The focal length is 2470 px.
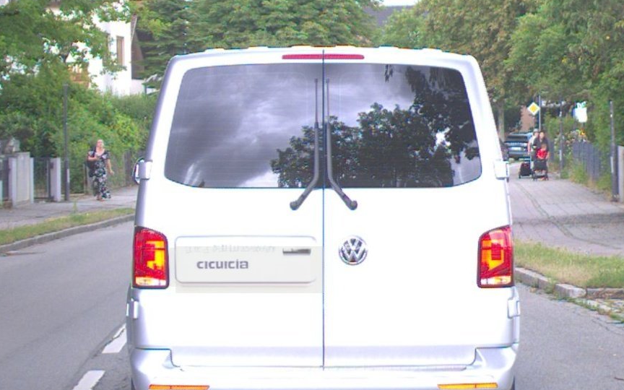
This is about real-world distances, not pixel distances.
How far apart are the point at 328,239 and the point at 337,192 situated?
0.69ft

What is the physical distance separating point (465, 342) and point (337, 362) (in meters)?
0.57

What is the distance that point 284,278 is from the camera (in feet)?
36.0

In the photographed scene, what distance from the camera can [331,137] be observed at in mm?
11044

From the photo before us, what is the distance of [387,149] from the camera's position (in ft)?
35.9

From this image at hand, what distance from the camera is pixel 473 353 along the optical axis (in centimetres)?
1102

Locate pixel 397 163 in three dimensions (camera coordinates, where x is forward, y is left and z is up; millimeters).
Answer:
(10970, -379, 139)

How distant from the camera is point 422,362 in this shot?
10984mm

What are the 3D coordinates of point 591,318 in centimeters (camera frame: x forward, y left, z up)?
(2096, -237, -104)

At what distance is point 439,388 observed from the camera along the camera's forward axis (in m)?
10.9

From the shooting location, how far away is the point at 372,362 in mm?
10970

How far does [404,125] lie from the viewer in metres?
11.0

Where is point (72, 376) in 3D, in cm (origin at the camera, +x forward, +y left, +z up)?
(1640, 158, -119)

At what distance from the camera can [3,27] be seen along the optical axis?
50.7 meters
